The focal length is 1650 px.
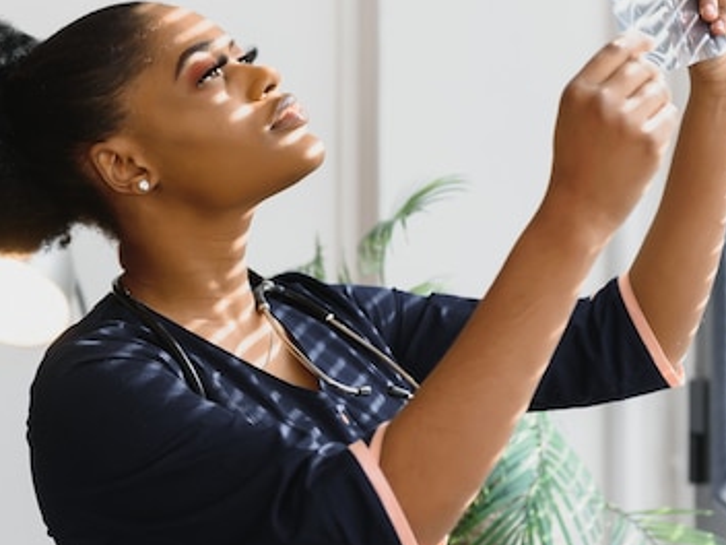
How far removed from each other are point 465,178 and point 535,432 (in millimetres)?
577

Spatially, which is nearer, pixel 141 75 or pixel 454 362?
pixel 454 362

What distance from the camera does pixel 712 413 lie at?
249 centimetres

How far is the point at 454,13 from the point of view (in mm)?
2638

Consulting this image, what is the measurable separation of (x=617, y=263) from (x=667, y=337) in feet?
4.59

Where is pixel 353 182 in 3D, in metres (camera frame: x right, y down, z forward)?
(-0.02, -0.15, 2.76)

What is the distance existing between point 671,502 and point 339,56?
91 centimetres

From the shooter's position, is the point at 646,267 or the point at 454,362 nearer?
the point at 454,362

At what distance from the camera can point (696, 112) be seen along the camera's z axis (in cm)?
120

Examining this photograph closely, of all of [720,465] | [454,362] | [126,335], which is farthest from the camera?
[720,465]

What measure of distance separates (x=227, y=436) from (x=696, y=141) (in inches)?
16.7

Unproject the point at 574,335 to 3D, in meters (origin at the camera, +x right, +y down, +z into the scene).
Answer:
(0.16, 0.05, 1.28)

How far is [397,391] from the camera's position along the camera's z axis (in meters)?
1.26

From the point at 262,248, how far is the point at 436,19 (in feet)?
1.59

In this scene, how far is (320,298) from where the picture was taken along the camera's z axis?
1337mm

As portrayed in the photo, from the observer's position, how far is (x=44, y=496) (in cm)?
112

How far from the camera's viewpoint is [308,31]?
2738mm

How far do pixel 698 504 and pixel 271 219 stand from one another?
835 millimetres

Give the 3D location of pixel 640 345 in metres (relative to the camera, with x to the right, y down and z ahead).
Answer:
(0.21, 0.06, 1.24)

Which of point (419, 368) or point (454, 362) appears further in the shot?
point (419, 368)

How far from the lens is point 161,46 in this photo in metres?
1.18

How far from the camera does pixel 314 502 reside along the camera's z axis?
95 centimetres

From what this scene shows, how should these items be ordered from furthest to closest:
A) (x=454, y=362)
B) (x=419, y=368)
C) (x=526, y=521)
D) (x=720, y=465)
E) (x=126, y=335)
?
(x=720, y=465)
(x=526, y=521)
(x=419, y=368)
(x=126, y=335)
(x=454, y=362)
